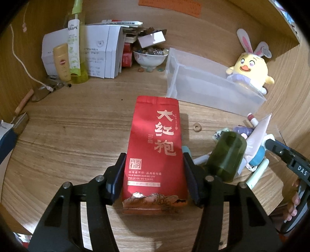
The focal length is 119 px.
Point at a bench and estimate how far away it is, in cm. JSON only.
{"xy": [77, 135], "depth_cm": 14.3}
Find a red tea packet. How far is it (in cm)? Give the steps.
Pixel: (155, 155)
Endpoints: (126, 154), (183, 157)
Apparent span = √((183 - 126)² + (157 - 154)²) = 57 px
True span ≈ 5.2 cm
Distance from the camera = focal length · true span / apparent span = 119 · 5.2 / 57 = 10.9 cm
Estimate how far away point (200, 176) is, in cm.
7.9
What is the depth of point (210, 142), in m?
0.174
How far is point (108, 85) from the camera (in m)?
0.241
